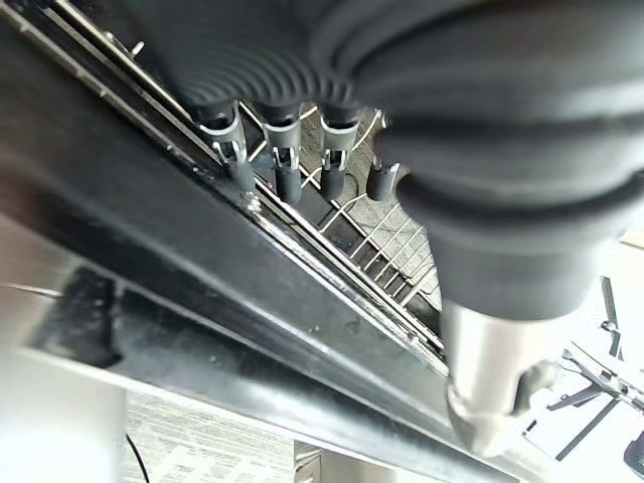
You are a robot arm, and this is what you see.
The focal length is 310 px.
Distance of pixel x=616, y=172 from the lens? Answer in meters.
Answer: 0.05 meters
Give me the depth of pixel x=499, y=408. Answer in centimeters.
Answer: 8 centimeters
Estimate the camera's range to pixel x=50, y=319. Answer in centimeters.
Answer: 11 centimeters
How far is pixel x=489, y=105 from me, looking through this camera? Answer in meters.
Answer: 0.05 meters
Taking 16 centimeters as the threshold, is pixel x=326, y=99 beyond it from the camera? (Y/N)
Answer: N
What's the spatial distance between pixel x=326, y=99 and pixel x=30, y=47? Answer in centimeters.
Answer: 9 centimeters
